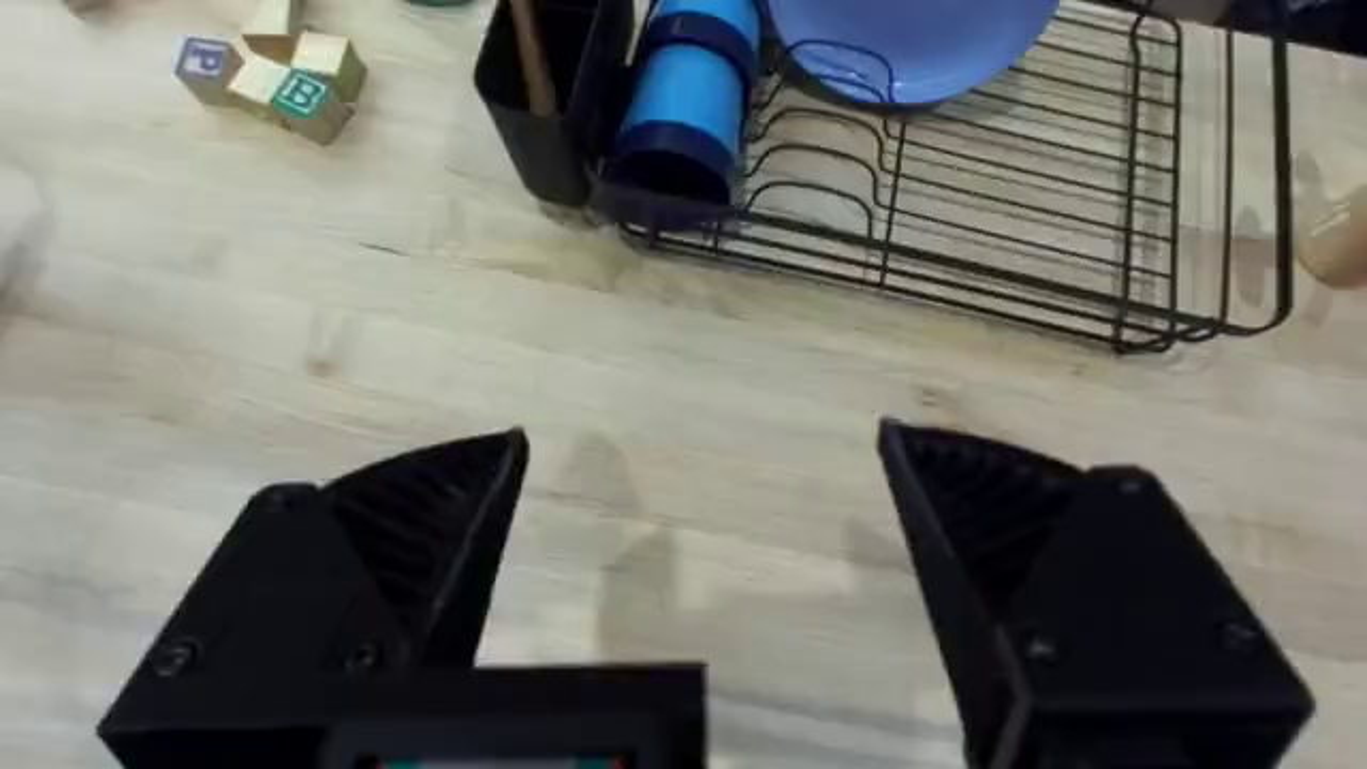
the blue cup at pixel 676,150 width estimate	0.064 m
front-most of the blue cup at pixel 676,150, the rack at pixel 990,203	The blue cup
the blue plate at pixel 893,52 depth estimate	0.519 m
